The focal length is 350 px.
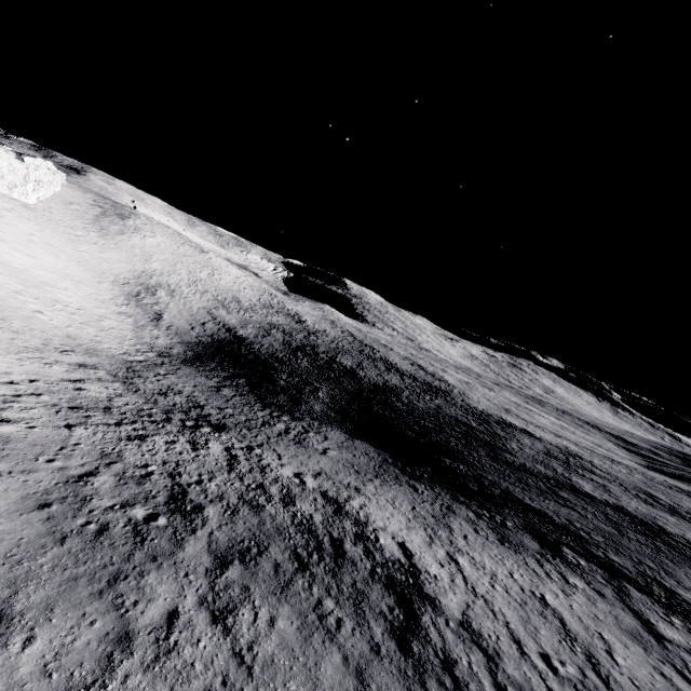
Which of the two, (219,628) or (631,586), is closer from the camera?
(219,628)

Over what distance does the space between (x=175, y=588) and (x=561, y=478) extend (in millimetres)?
44283

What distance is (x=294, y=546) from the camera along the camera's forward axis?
553 inches

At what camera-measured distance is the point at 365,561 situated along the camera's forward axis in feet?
48.3

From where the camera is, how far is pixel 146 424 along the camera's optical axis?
22562mm

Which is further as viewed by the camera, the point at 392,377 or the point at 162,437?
the point at 392,377

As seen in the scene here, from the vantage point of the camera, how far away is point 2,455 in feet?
42.4

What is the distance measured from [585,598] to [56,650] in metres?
22.1

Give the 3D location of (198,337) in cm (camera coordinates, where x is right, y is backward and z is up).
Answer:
(-2653, -6219, 146)

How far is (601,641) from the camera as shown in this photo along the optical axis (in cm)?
1443

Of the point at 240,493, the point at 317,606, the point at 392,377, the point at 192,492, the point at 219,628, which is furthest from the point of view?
the point at 392,377

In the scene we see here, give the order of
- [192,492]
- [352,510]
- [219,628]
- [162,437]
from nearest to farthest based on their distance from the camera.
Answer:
[219,628], [192,492], [352,510], [162,437]

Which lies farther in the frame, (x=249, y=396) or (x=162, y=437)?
(x=249, y=396)

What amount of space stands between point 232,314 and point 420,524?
67280 mm

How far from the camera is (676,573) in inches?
960

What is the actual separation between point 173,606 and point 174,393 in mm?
27825

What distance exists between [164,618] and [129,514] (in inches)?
191

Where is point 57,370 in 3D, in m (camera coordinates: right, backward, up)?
(-22.08, -26.52, -1.95)

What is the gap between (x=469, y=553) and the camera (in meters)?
18.8

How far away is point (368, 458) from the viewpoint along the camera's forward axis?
3247cm

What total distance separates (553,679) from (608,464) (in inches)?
2472

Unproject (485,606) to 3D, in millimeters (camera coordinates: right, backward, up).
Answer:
(5805, -14344, -10825)

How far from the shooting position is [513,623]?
45.1 feet
